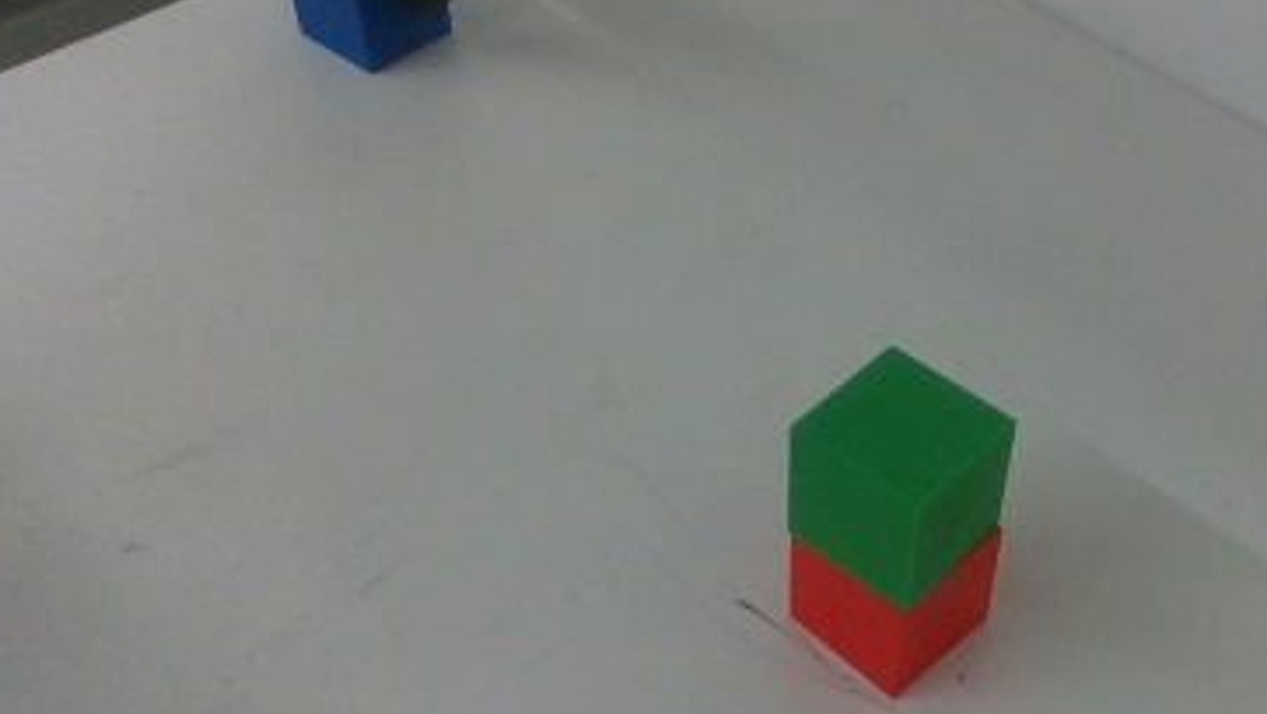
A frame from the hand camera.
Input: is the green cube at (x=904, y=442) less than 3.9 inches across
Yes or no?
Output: Yes
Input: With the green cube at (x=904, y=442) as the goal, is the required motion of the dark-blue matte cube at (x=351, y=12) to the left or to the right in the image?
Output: Right
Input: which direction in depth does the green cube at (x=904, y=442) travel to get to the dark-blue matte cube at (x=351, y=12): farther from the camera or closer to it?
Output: Farther
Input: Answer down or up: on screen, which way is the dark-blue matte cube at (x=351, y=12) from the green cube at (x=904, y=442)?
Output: Up
